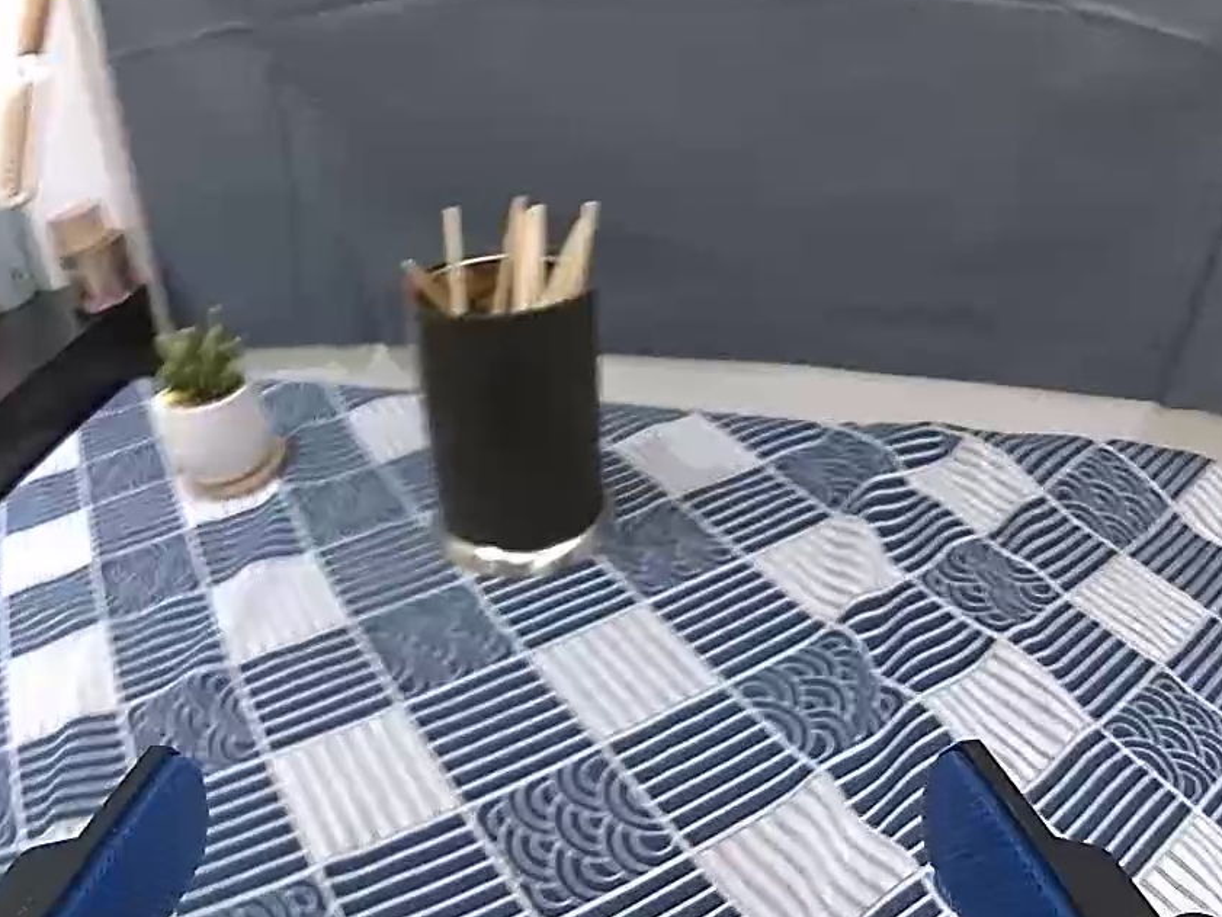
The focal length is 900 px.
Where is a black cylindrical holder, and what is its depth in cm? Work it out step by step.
Location: (510, 385)
Edges: (430, 440), (597, 429)
Size in the image = sqrt((597 - 430)^2 + (440 - 429)^2) = 167 px
True size ≈ 9.6 cm
Distance = focal length * true size / size in the image = 900 * 9.6 / 167 = 51.7 cm
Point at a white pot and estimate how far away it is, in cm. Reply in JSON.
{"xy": [220, 438], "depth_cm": 59.7}
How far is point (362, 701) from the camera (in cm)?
46.0
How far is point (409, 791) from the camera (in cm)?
41.1
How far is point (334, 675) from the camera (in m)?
0.476
